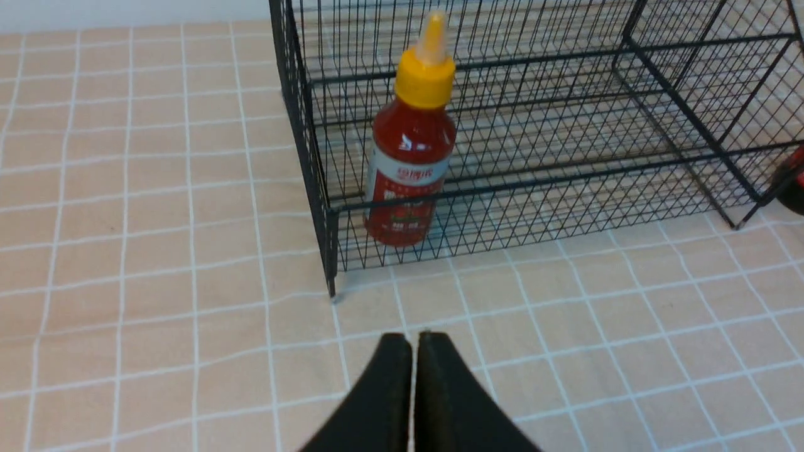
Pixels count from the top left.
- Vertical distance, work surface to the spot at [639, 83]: 0 in
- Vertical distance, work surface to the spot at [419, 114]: 6 in
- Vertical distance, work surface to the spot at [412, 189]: 4 in
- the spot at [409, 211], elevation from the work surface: 3 in
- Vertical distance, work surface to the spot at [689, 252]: 0 in
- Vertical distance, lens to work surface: 14 in
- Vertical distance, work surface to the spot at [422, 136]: 6 in
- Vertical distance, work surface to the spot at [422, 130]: 6 in
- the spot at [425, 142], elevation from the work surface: 6 in
